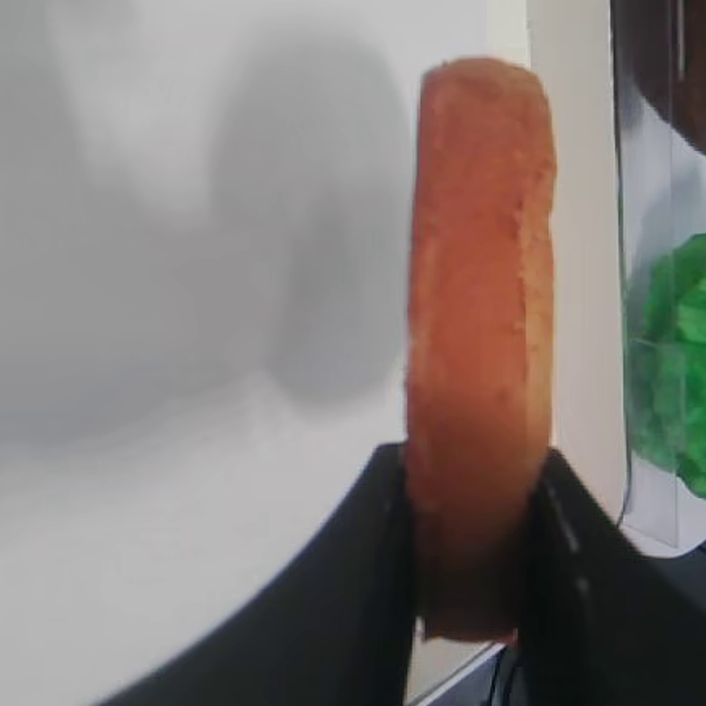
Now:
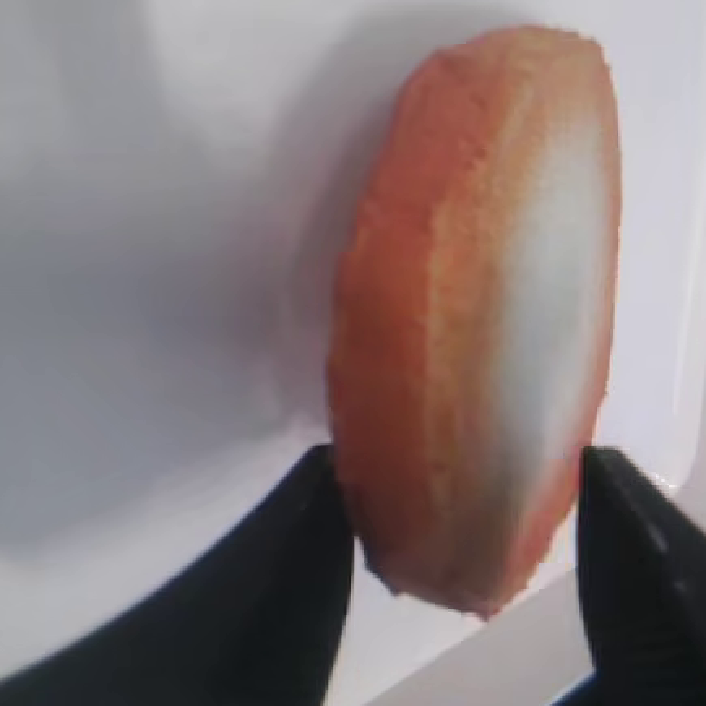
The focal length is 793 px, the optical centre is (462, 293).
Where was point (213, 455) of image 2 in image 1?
[79, 475]
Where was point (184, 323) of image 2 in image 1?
[42, 363]
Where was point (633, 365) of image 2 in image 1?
hidden
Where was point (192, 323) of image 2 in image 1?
[49, 362]
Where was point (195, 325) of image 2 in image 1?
[52, 364]
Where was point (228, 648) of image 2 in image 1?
on the gripper
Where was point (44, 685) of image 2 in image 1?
on the gripper
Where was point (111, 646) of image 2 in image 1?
on the gripper
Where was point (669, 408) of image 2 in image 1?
hidden
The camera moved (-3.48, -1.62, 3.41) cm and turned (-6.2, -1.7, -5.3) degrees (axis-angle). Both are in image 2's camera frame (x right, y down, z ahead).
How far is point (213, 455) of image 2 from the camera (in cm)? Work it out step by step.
Match in image 1: (79, 475)
Lens distortion: small
Without the rotation = (79, 475) rotated by (6.2, 1.7, 5.3) degrees = (103, 351)
Shift in x = 103 - 213 = -110 px
Pixels from centre = 103 - 462 = -359 px
Depth = (focal length * move right - pixels from centre * move ahead) / shift = (793 * (-3.48) - (-359) * 3.41) / (-110) = (-2759.64 - (-1224.19)) / (-110) = -1535.45 / (-110) = 14.0 cm
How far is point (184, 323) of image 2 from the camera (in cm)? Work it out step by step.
Match in image 1: (42, 363)
Lens distortion: small
Without the rotation = (42, 363) rotated by (6.2, 1.7, 5.3) degrees = (71, 239)
Shift in x = 71 - 184 = -113 px
Pixels from centre = 71 - 462 = -391 px
Depth = (focal length * move right - pixels from centre * move ahead) / shift = (793 * (-3.48) - (-391) * 3.41) / (-113) = (-2759.64 - (-1333.31)) / (-113) = -1426.33 / (-113) = 12.6 cm
